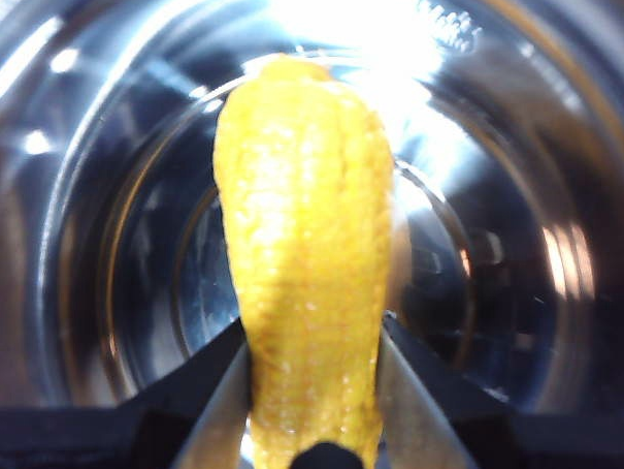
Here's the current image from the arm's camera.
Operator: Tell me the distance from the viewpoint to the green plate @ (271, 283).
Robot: I don't see any green plate in this image.
Operator: Tell me the distance from the viewpoint to the corn @ (304, 268).
Robot: From where the picture was taken, the corn @ (304, 268) is about 10.2 cm away.
